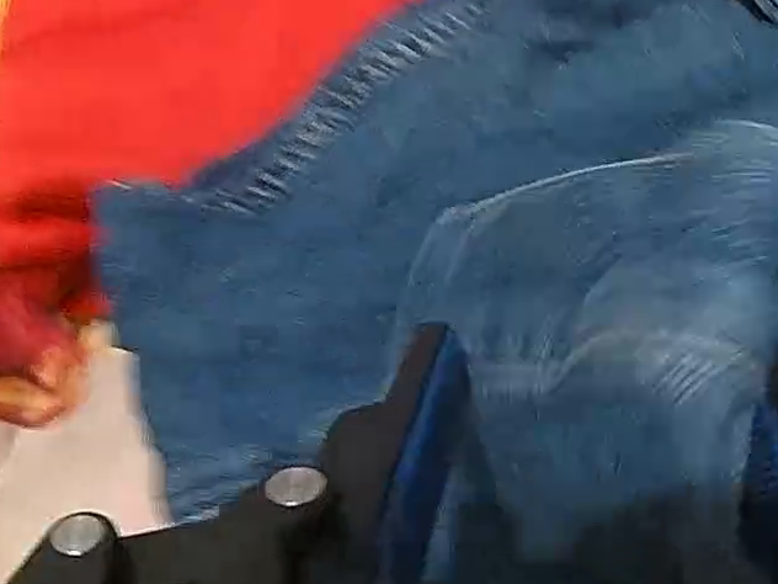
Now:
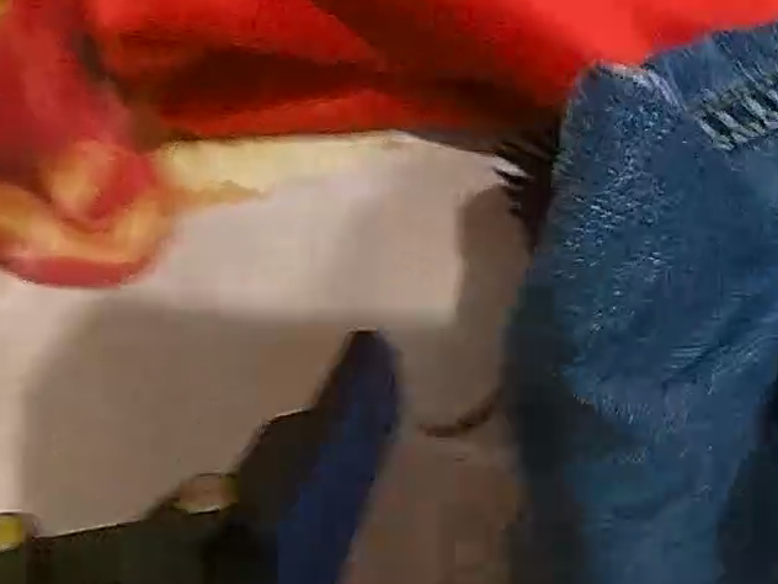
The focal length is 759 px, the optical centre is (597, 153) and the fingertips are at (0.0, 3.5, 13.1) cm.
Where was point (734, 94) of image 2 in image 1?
[266, 166]
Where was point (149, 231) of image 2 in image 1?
[82, 379]
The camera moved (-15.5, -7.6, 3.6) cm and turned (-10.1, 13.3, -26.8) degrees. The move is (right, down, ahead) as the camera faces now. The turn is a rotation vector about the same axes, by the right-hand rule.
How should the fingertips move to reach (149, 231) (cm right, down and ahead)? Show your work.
In image 1: (82, 379)
Lens distortion: too large to triangulate
Estimated depth ≈ 14.5 cm
Right of the camera ≈ -9.8 cm
Down from the camera ≈ 1.7 cm
Offset = (right, down, depth) − fingertips = (-9.8, 1.7, 14.5) − (0.0, 3.5, 13.1) = (-9.8, -1.8, 1.4) cm
Between the fingers? no
